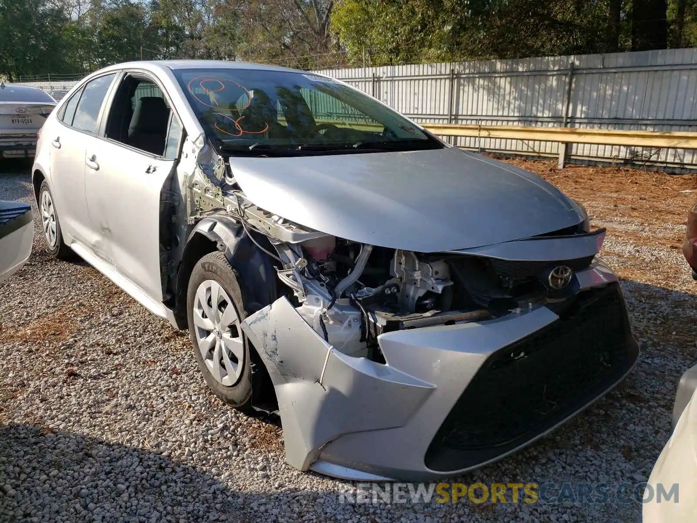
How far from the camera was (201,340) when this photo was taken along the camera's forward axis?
2.94m

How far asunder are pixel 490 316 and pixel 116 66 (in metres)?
3.47

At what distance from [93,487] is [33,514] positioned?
0.23m

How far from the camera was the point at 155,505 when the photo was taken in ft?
7.36

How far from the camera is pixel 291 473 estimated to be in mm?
2445

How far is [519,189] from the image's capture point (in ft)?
9.09

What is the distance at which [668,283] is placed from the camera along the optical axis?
4.55 metres

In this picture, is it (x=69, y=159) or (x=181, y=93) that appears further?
(x=69, y=159)

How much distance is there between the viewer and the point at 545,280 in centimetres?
235

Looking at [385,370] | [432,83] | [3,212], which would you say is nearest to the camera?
[385,370]

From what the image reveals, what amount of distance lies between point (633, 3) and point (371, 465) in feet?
44.2

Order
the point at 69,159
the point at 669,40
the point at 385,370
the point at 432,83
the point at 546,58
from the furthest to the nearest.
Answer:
1. the point at 669,40
2. the point at 432,83
3. the point at 546,58
4. the point at 69,159
5. the point at 385,370

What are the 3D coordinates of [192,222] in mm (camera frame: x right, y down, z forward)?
(-860, -212, 2979)

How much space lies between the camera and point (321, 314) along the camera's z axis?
2.24 m

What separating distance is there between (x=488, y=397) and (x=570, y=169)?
945 centimetres

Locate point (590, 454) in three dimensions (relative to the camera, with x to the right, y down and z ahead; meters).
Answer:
(1.14, 0.91, 2.55)

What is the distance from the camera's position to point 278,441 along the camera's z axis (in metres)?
2.65

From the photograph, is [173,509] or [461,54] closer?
[173,509]

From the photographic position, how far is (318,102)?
376cm

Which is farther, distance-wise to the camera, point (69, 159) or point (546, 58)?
point (546, 58)

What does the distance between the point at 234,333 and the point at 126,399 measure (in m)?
0.84

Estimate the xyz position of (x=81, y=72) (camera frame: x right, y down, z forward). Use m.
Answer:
(-20.78, -14.72, 42.06)

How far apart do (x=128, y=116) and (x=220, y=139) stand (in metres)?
1.25
